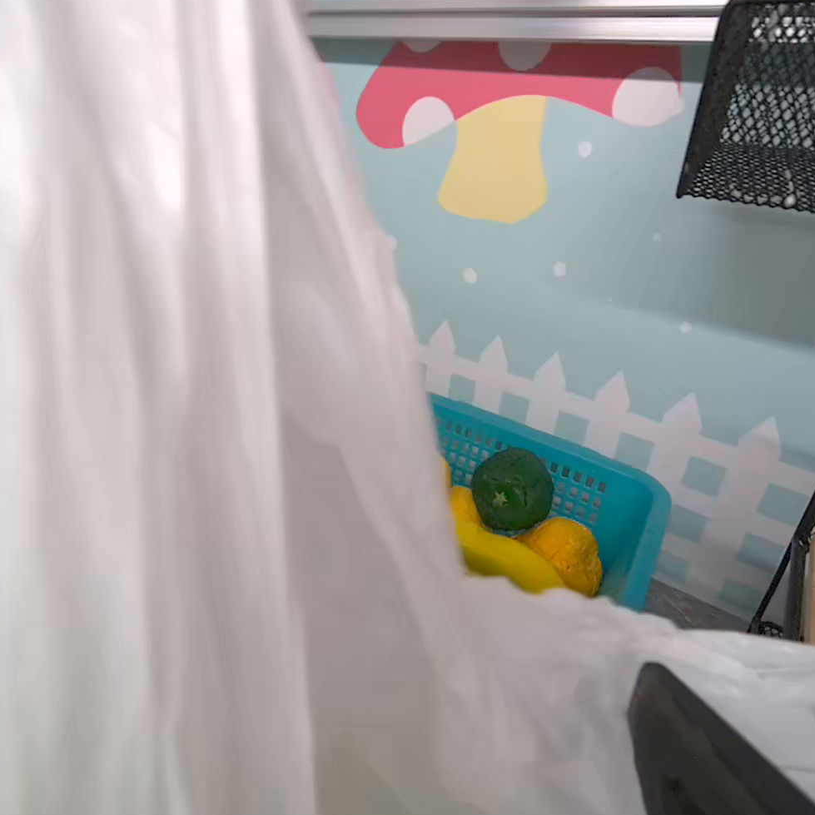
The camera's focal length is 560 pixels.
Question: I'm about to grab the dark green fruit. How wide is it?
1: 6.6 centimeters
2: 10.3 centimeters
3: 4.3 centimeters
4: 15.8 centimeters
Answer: 1

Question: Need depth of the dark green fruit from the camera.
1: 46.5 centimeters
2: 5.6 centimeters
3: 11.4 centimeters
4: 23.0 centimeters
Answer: 1

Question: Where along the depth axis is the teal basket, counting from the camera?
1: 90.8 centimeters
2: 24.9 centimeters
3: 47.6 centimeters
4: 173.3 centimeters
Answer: 3

